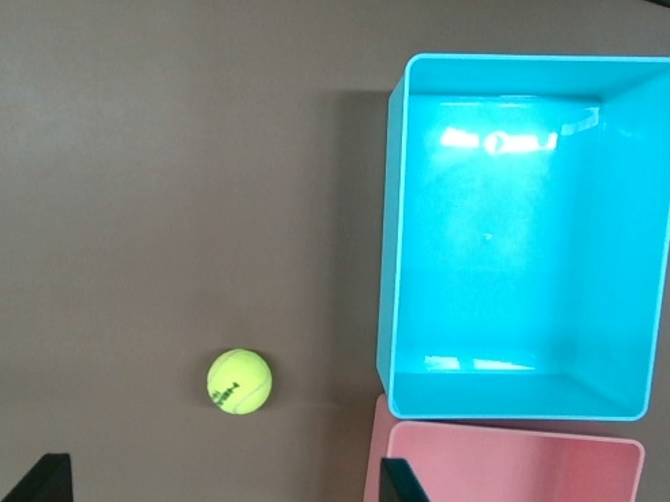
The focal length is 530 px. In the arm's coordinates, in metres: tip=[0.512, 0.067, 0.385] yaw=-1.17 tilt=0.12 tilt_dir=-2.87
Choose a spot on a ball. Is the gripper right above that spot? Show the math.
Ball: at (238, 376)
Where the gripper would land: (255, 254)
Gap right in the image ≈ -0.016 m
Gap up in the image ≈ -0.112 m
Image right, in the arm's axes = (cos(yaw), sin(yaw)) = (cos(-1.17), sin(-1.17)) = (0.390, -0.921)
Image up, in the arm's axes = (-sin(yaw), cos(yaw)) = (0.921, 0.390)
Move = gap right · image right + gap up · image up = -0.016 · (0.390, -0.921) + (-0.112) · (0.921, 0.390) = (-0.109, -0.029) m
New position = tip + move = (0.512, 0.067) + (-0.109, -0.029) = (0.403, 0.038) m
Distance to move = √((-0.109)² + (-0.029)²) = 0.113 m
Lined up (within 0.02 m)? 0.113 ≥ 0.02, so no
